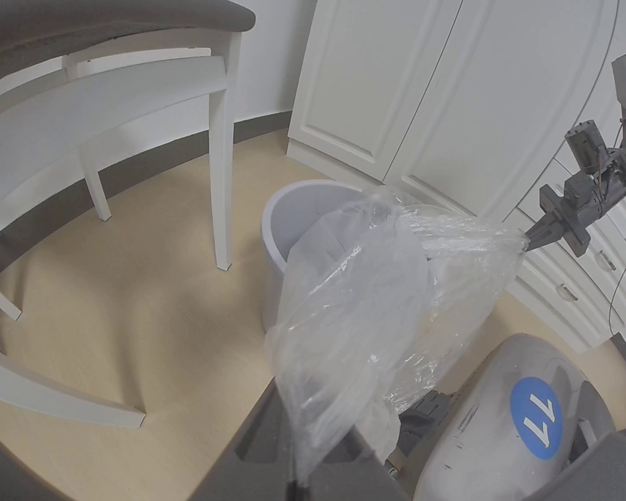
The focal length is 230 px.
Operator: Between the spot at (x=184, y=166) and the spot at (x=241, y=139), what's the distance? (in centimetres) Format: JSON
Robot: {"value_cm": 31.5}
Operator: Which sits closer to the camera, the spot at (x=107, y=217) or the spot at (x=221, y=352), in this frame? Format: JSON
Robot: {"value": "spot at (x=221, y=352)"}
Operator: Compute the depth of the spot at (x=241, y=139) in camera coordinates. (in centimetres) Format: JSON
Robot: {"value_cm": 89.3}
